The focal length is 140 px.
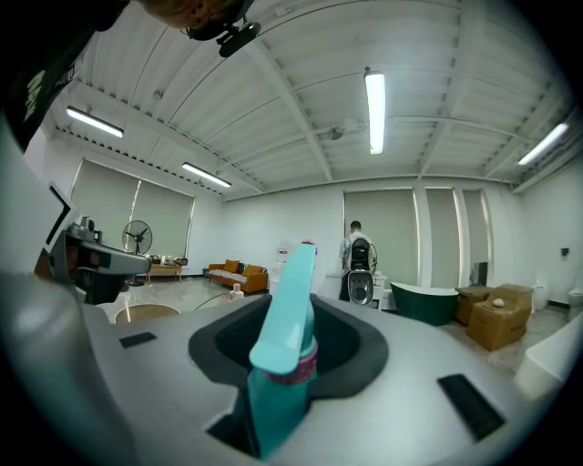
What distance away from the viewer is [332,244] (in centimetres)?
283.6

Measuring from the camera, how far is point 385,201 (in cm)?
253.5

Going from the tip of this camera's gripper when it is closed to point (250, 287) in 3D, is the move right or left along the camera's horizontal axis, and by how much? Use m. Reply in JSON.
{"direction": "left", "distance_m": 0.904}

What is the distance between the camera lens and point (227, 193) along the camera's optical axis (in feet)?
14.169

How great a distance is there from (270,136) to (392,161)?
2272mm

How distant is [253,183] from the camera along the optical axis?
330.0 centimetres

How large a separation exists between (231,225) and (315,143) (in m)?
3.476

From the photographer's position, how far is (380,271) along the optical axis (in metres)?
2.381

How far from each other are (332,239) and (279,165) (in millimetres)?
1948

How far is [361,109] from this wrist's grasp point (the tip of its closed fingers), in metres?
2.141

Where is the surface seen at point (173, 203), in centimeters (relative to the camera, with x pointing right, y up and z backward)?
(-336.6, 77.2, -316.4)

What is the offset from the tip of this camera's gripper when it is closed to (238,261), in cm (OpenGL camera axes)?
(-150.9, -82.4, -356.9)

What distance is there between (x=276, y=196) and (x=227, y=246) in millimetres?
2219

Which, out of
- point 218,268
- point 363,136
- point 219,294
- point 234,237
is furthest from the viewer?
point 234,237

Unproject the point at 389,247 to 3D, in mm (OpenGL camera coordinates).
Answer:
(1923, -328, -2385)

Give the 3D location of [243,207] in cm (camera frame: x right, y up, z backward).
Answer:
(-149.4, 69.8, -408.4)

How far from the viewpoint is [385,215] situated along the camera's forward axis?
98.45 inches

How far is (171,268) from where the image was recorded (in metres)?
2.725

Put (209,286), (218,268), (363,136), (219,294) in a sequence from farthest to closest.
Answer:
1. (218,268)
2. (209,286)
3. (219,294)
4. (363,136)

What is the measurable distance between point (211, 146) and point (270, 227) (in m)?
2.260

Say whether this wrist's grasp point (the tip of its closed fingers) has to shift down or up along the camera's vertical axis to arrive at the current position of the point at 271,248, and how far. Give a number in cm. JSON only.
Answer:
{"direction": "down", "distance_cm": 39.0}

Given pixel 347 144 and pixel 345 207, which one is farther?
pixel 345 207

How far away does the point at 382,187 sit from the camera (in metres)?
2.555

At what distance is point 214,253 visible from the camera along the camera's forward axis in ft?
13.592

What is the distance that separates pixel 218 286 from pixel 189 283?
0.732m

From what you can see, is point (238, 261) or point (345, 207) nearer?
point (345, 207)

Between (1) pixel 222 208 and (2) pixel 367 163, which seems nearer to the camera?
(2) pixel 367 163
